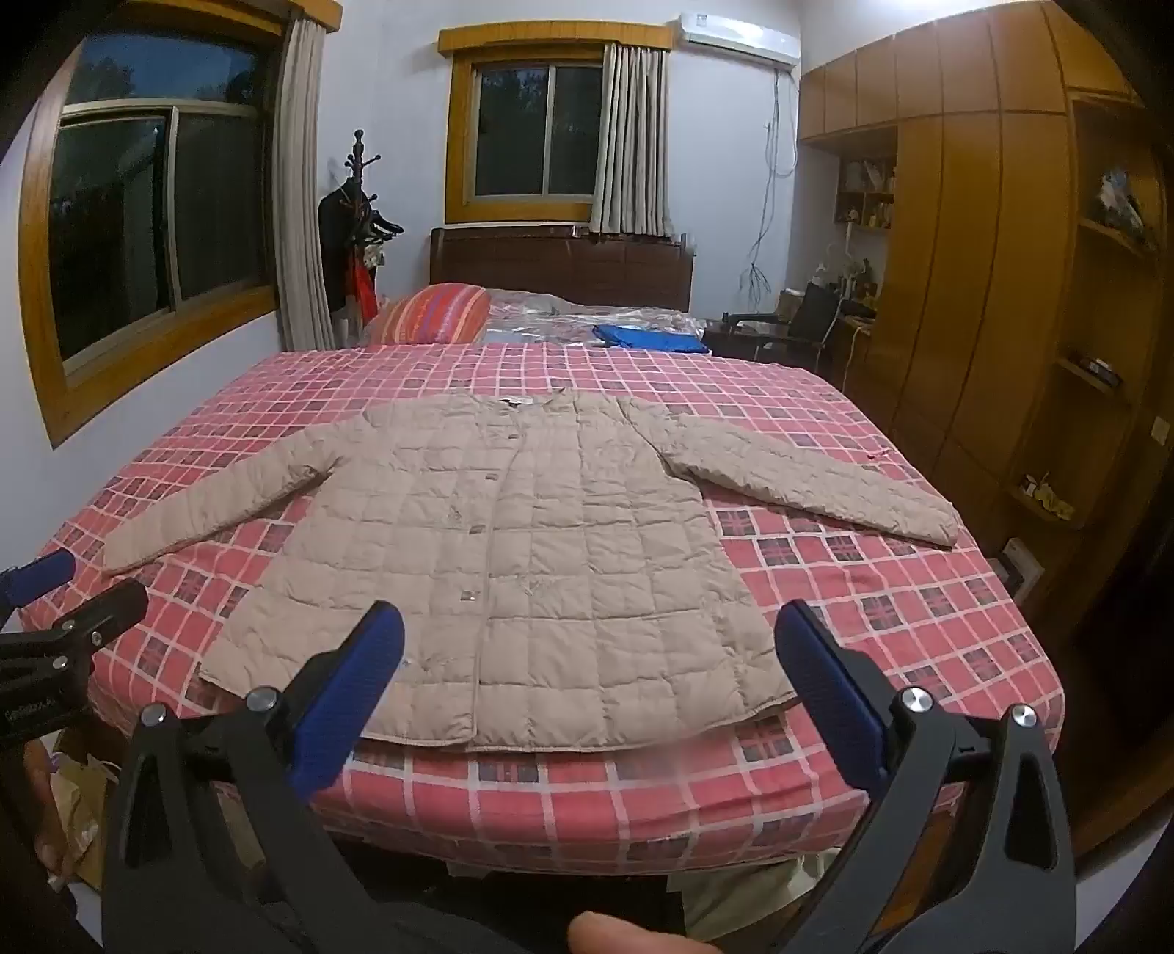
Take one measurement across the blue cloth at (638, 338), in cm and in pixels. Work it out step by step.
Physical span ≈ 52.9 cm
Opposite edges: (594, 333), (707, 347)
Span in pixels = √((707 - 594)² + (347 - 333)²) = 114 px
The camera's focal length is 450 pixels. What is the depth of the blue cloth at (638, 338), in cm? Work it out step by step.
Distance = focal length · physical span / span in pixels = 450 · 52.9 / 114 = 208.8 cm
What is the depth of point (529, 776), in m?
0.258
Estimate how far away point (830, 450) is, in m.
0.666
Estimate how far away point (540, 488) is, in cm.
52.1
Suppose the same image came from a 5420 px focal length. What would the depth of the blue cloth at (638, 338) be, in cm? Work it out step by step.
Distance = focal length · physical span / span in pixels = 5420 · 52.9 / 114 = 2515.1 cm
